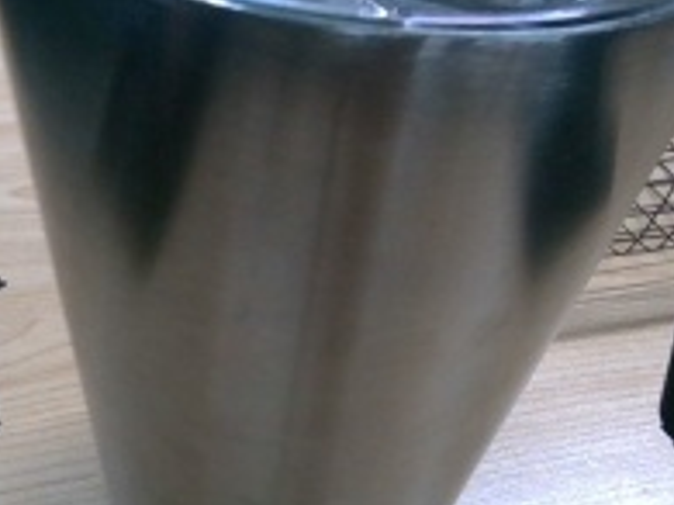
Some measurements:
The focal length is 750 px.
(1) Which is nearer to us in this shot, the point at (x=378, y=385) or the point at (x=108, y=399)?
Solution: I'd say the point at (x=378, y=385).
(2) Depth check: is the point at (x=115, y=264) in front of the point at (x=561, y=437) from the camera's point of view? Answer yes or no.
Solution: yes
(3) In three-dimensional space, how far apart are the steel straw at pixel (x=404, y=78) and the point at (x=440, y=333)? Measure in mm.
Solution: This photo doesn't show any steel straw.
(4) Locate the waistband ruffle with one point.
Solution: This photo doesn't show any waistband ruffle.
